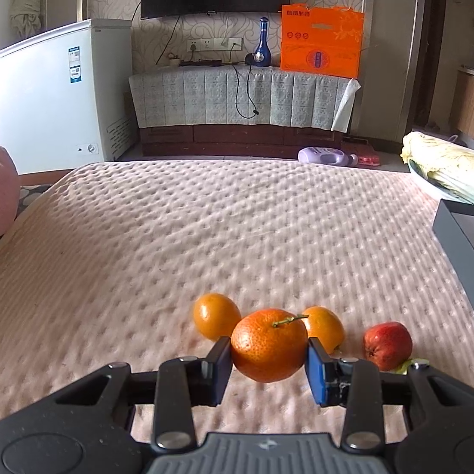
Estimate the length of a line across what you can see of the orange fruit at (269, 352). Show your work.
Real span ≈ 3.4 cm
Opposite edges: (269, 309), (269, 382)
Apparent span = 382 - 309 = 73 px
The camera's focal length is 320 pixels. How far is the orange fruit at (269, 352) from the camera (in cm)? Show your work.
Depth = focal length · real span / apparent span = 320 · 3.4 / 73 = 14.9 cm
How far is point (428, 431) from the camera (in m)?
0.060
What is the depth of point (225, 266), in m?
0.294
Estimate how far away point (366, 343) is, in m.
0.212
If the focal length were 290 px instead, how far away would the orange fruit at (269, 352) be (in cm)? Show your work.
Depth = focal length · real span / apparent span = 290 · 3.4 / 73 = 13.5 cm
